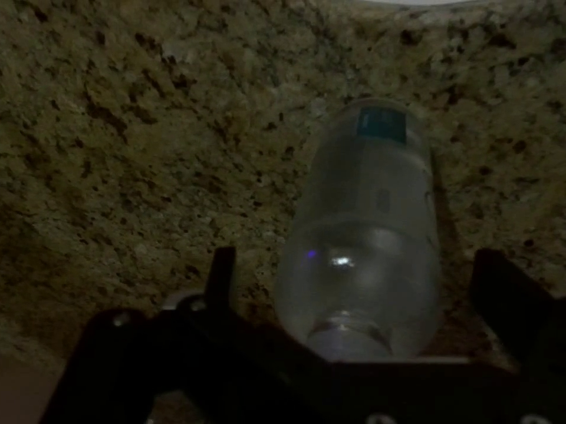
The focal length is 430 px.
| distance from camera to the table @ <132, 171> | 299mm |
| the point at <456, 225> depth | 266mm |
| the point at <227, 219> depth estimate | 307mm |
| measured depth of the point at <346, 174> | 182mm |
| depth of the point at <55, 263> | 388mm |
| the table @ <132, 171> distance from the point at <299, 148> | 122mm |
| deeper of the point at <508, 164> and the point at <7, 276> | the point at <7, 276> |
